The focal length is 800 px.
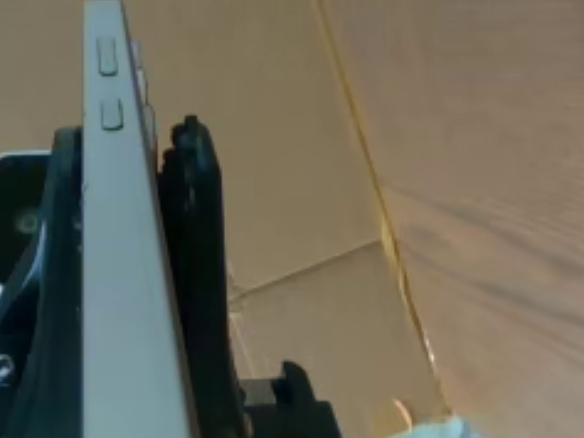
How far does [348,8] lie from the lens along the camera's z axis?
70.5 centimetres

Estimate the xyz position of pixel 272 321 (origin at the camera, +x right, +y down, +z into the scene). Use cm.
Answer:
(-2.3, 10.4, 83.2)

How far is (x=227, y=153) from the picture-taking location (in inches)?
30.67

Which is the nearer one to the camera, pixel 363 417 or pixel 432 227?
pixel 432 227

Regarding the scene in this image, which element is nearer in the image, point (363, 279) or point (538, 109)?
point (538, 109)

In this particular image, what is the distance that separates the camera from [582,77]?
44.8cm

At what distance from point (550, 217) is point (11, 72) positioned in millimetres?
467

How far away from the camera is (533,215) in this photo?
55.3 centimetres

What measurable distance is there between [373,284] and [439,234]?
15.0 centimetres

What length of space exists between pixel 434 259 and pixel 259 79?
0.230 m

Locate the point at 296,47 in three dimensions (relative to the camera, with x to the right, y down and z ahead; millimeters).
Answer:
(2, -163, 773)

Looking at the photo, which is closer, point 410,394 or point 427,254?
point 427,254

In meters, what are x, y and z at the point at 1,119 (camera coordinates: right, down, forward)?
(-0.270, -0.093, 0.711)

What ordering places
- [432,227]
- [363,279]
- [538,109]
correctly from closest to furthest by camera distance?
[538,109] → [432,227] → [363,279]

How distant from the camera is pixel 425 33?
1.934 feet

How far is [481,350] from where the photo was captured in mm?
731

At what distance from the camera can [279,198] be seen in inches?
31.59

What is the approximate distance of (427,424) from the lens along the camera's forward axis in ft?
2.972

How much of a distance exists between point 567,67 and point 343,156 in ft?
1.203

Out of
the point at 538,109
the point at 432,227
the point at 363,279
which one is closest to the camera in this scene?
the point at 538,109

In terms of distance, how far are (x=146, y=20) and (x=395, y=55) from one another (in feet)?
0.760

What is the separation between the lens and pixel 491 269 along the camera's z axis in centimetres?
64.7

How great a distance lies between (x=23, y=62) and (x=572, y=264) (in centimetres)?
48.0
